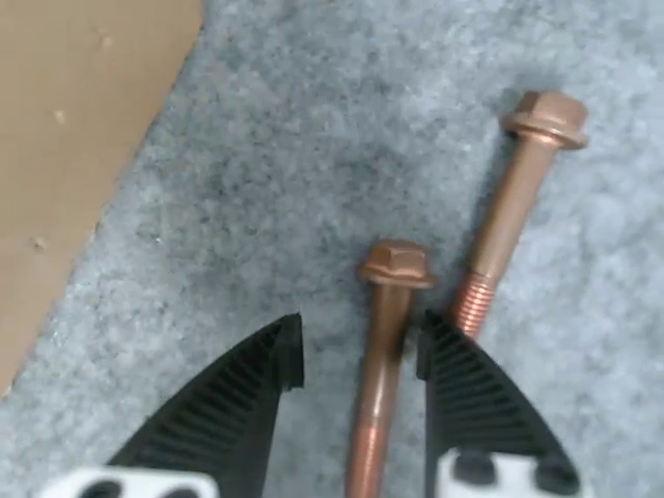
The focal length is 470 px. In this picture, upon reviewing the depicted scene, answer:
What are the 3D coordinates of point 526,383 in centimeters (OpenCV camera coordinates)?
(5.5, 3.7, 13.1)

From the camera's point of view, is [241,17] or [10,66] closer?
[10,66]

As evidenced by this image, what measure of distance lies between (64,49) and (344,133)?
67 mm

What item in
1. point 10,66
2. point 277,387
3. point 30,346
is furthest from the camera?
point 30,346

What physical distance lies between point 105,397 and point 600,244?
14.4 centimetres

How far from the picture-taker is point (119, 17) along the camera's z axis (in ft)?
0.288

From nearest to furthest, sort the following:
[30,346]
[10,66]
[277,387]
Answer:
1. [10,66]
2. [277,387]
3. [30,346]

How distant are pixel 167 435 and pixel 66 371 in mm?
66

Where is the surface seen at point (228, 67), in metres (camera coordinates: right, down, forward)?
(-0.027, -0.048, 0.125)

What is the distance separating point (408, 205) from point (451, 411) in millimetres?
58

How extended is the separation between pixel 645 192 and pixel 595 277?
26 mm

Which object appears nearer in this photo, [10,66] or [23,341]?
[10,66]

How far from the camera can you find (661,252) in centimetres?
12.7

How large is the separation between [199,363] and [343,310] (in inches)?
1.72

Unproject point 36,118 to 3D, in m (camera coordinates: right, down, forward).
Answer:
(-0.052, -0.023, 0.083)

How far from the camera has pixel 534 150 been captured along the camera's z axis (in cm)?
11.3

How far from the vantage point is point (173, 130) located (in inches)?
4.99

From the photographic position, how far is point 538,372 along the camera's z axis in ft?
0.429

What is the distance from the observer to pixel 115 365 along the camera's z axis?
134 mm

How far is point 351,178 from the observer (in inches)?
4.99

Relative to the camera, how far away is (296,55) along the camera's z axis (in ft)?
0.407

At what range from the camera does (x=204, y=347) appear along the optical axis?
132mm
